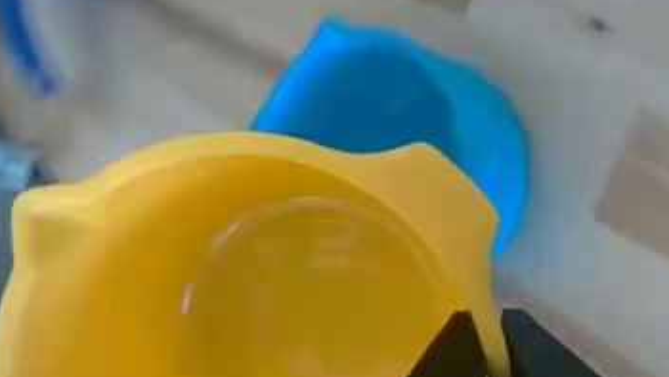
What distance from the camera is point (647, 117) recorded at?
177mm

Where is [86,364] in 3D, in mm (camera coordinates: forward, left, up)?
(116, 44, -32)

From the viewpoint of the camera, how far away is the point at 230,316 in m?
0.131

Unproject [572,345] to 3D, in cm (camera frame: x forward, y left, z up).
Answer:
(19.5, -7.9, -5.2)

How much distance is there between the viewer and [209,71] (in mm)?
312

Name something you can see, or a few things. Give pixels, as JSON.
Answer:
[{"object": "teal cup", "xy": [411, 106]}]

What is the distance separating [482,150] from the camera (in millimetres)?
184

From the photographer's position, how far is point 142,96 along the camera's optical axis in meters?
0.349

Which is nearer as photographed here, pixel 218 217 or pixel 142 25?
pixel 218 217

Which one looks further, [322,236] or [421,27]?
[421,27]

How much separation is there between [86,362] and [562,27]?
0.163 m

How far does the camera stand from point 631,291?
7.14 inches

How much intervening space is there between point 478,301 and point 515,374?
0.048ft

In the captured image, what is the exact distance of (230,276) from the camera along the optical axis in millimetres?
130

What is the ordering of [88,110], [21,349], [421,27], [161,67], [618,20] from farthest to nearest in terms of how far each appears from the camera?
[88,110], [161,67], [421,27], [618,20], [21,349]

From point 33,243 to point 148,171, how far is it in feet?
0.076

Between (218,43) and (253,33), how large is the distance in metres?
0.024

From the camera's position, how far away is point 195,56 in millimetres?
318
